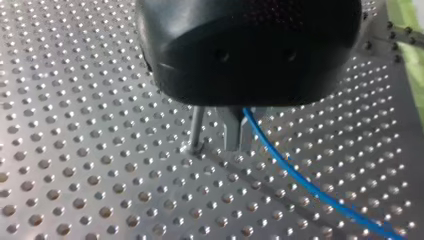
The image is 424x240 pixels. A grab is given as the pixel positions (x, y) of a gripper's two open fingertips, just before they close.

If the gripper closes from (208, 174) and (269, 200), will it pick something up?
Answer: No

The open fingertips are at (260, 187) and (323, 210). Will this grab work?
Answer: Yes

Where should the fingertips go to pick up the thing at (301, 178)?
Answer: [[266, 180], [316, 186]]

